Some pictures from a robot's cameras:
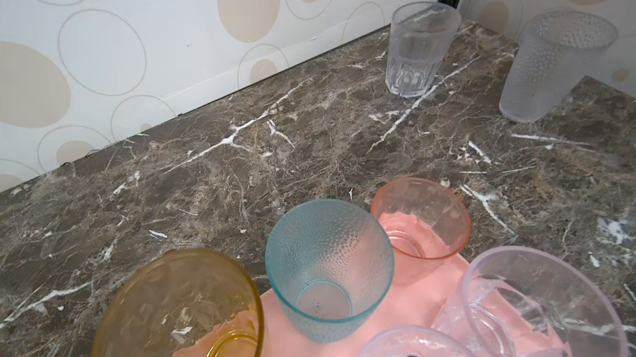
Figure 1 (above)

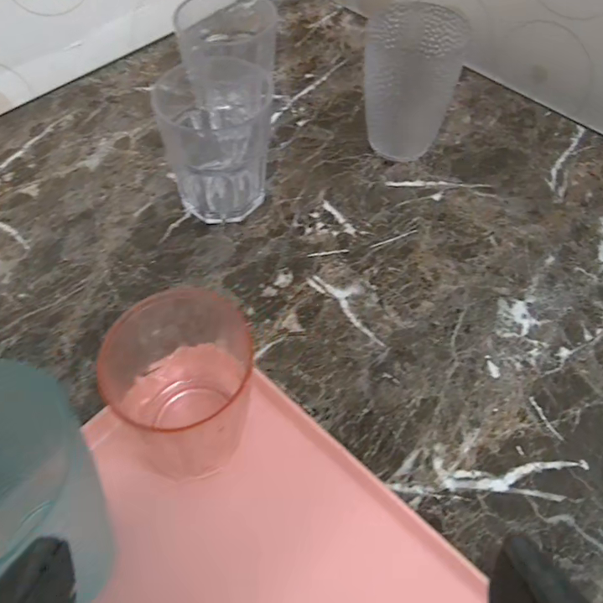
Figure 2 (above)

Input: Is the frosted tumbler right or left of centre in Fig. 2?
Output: right
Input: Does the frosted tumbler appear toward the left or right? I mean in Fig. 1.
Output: right
